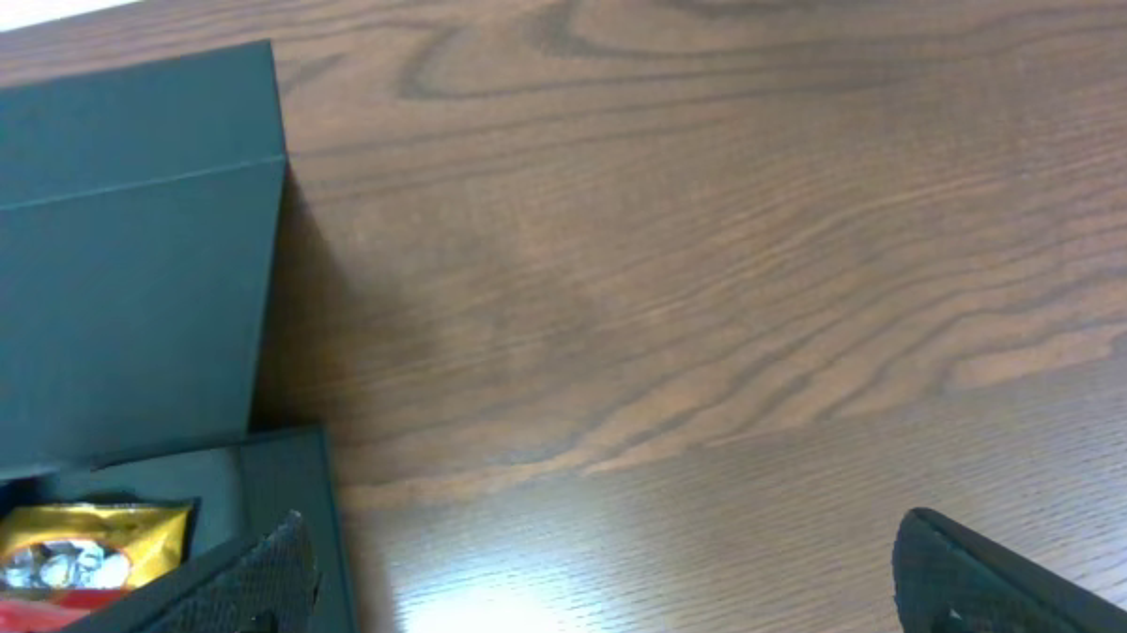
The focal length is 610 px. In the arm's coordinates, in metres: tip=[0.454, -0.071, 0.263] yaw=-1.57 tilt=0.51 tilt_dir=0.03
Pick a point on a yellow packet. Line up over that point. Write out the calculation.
Yellow packet: pixel (81, 545)
Where the gripper would land: (605, 430)
Offset right in the image ≈ -0.298 m
Offset up in the image ≈ -0.066 m
Image right, in the arm's axes = (cos(yaw), sin(yaw)) = (cos(-1.57), sin(-1.57)) = (0.001, -1.000)
Image up, in the arm's axes = (-sin(yaw), cos(yaw)) = (1.000, 0.001)
Move = offset right * image right + offset up * image up = -0.298 * (0.001, -1.000) + (-0.066) * (1.000, 0.001) = (-0.066, 0.298) m
New position = tip + move = (0.454, -0.071) + (-0.066, 0.298) = (0.388, 0.227) m
Length of the move = sqrt((-0.066)^2 + 0.298^2) = 0.305 m
Lined up before the move (within 0.02 m)? 0.305 >= 0.02, so no
